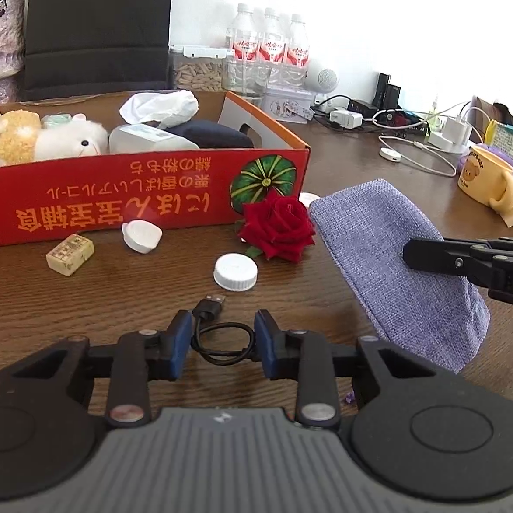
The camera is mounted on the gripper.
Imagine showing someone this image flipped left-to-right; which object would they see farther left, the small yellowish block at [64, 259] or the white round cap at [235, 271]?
the white round cap

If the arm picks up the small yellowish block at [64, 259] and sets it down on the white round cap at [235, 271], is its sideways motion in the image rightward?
yes

